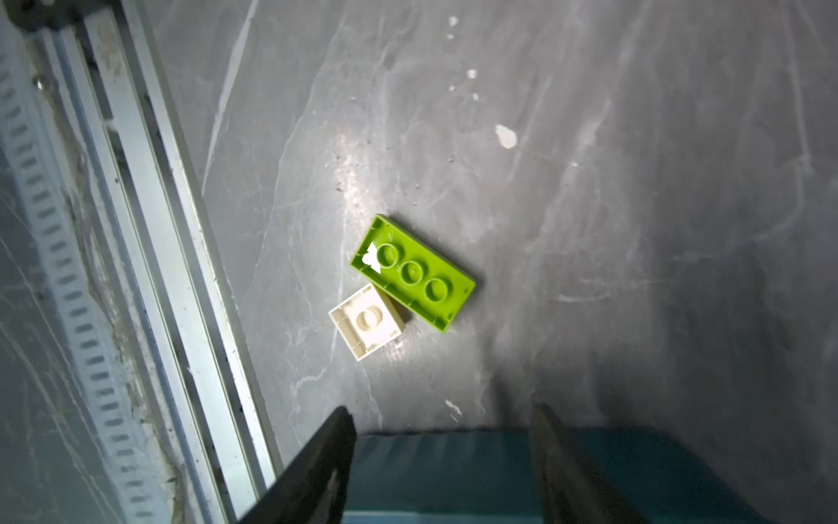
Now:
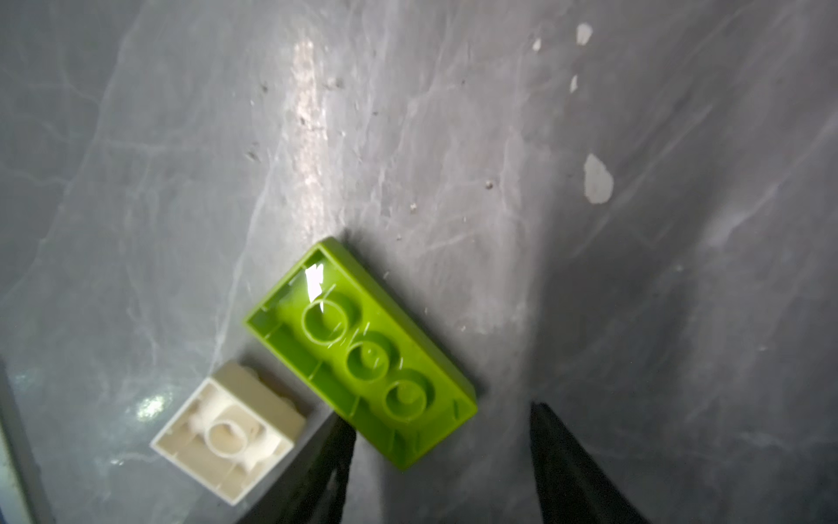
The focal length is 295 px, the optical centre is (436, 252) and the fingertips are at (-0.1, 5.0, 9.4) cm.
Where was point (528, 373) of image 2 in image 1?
[509, 258]
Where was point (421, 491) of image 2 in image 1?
[472, 360]
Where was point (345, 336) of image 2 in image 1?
[399, 261]
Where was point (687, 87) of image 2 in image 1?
[533, 73]
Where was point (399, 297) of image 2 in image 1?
[423, 235]
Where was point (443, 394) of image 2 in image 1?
[457, 282]
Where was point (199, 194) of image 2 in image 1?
[319, 217]
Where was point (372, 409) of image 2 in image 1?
[420, 303]
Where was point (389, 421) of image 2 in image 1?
[431, 309]
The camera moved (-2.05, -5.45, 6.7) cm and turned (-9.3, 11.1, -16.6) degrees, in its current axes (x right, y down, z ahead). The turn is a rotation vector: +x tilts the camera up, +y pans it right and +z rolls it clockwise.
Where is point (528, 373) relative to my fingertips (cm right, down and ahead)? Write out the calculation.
In image 1: (509, 258)
Lens distortion: small
Corrected for the turn = (509, 258) rotated by (9.3, -11.1, 16.6) degrees = (454, 223)
Shift in y = 223 - 373 = -150 px
Pixels from centre = 223 - 252 = -29 px
Depth = (focal length * move down - pixels from centre * move ahead) / shift = (295 * (-5.45) - (-29) * 6.7) / (-150) = (-1607.75 - (-194.3)) / (-150) = -1413.45 / (-150) = 9.4 cm
Right of the camera ≈ 3.0 cm
Down from the camera ≈ 3.6 cm
From the fingertips = (right, down, depth) - fingertips = (3.0, 3.6, 9.4) - (-0.1, 5.0, 9.4) = (3.1, -1.4, 0.0) cm
Between the fingers? maybe
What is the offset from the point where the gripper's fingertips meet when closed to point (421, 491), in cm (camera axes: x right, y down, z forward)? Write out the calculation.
In image 1: (472, 360)
Lens distortion: small
Corrected for the turn = (472, 360) rotated by (9.3, -11.1, 16.6) degrees = (391, 307)
Shift in y = 307 - 491 = -184 px
Pixels from centre = 307 - 252 = 55 px
Depth = (focal length * move down - pixels from centre * move ahead) / shift = (295 * (-5.45) - 55 * 6.7) / (-184) = (-1607.75 - 368.5) / (-184) = -1976.25 / (-184) = 10.7 cm
Right of the camera ≈ -0.6 cm
Down from the camera ≈ 8.2 cm
From the fingertips = (right, down, depth) - fingertips = (-0.6, 8.2, 10.7) - (-0.1, 5.0, 9.4) = (-0.5, 3.2, 1.3) cm
Between the fingers? no
